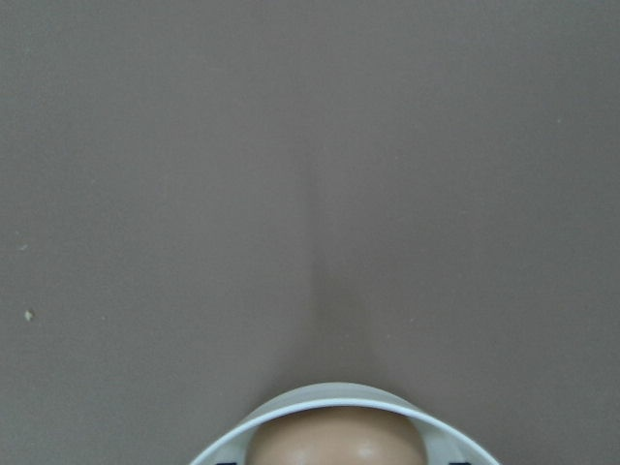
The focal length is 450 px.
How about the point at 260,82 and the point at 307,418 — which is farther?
the point at 260,82

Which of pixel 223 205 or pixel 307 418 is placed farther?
pixel 223 205

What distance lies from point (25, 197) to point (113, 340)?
64mm

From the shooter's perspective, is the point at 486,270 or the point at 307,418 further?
the point at 486,270

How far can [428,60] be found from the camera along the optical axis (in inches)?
6.68

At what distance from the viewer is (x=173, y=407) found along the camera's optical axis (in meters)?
0.172

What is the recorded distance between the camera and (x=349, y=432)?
13.7cm

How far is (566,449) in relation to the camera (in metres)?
0.175

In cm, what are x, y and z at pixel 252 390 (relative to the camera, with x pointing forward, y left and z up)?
(17.2, 2.2, -6.0)

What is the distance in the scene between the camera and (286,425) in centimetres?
14.0

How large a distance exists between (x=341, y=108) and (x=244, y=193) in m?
0.049

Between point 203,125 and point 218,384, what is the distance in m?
0.098

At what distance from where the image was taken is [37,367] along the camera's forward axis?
173 mm

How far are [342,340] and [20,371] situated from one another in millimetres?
124

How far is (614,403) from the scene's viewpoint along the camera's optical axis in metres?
0.174

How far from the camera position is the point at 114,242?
0.172 metres

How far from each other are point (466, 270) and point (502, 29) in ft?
0.302

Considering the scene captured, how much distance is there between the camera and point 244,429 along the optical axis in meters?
0.147

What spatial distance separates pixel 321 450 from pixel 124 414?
84 mm

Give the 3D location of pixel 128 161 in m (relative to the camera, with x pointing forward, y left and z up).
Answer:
(0.171, 0.069, 0.028)

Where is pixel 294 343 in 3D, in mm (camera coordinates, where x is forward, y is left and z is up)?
(172, 6, -41)
